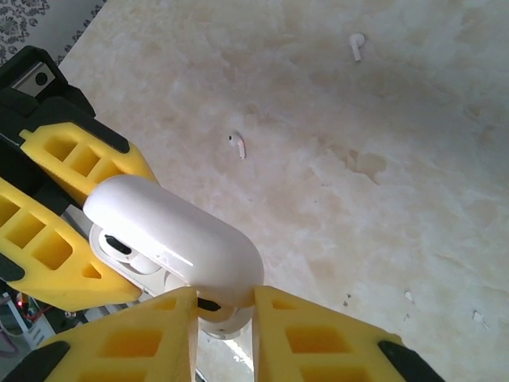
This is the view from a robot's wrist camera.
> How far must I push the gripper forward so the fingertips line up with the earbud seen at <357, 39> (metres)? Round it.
0.35m
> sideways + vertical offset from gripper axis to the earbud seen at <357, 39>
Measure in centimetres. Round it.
15cm right, then 3cm up
